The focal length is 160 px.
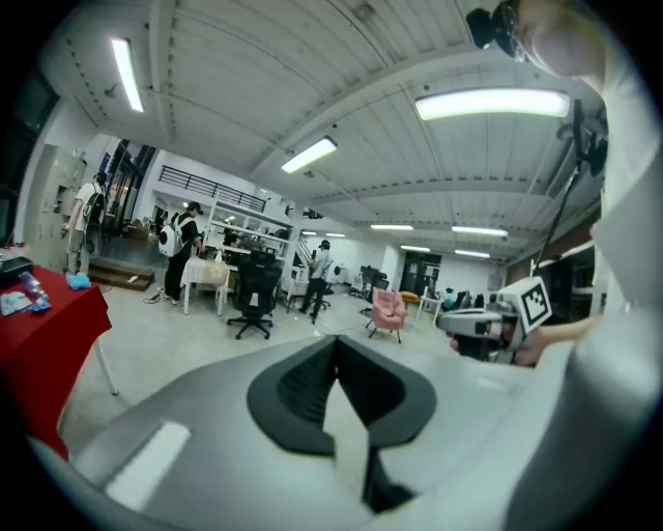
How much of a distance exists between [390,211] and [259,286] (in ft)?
12.885

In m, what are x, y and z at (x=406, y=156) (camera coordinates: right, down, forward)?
(1.081, -1.525, 1.892)

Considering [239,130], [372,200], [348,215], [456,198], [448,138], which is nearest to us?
[448,138]

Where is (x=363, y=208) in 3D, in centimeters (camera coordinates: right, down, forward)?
(94.6, -159.0, 457.5)

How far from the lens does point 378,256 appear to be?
574.2 centimetres

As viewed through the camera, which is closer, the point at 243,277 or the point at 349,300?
the point at 243,277

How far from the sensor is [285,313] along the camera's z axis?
9.557ft

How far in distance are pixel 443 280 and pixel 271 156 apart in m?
6.659

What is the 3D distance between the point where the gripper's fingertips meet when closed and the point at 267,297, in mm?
1944

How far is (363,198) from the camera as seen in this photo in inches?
130.32

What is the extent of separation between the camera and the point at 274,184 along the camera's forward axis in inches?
141.45

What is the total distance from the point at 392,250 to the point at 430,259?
61.67 inches

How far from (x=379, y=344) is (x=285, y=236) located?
313.3 cm

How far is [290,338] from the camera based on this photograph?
2.064 m

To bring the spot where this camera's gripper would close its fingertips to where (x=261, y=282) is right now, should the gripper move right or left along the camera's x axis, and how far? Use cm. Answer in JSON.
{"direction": "left", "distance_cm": 83.0}

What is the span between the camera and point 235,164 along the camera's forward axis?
2.825 metres

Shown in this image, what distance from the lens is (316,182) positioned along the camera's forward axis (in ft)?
11.174

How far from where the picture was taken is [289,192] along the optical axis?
3936mm

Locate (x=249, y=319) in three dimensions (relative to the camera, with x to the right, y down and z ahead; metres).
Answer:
(-1.146, 0.815, 1.942)

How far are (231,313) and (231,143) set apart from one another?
9.881 feet

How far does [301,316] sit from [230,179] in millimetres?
7977

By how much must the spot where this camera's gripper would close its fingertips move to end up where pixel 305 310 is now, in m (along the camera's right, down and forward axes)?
(-0.581, 1.002, 3.106)

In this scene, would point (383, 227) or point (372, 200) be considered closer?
point (372, 200)

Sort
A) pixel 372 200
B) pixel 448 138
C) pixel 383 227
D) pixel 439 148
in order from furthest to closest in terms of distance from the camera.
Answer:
pixel 383 227, pixel 372 200, pixel 439 148, pixel 448 138

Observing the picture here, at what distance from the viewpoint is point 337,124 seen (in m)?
1.626

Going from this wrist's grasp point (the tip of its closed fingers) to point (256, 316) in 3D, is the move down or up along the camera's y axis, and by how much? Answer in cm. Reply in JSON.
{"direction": "down", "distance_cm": 63.4}
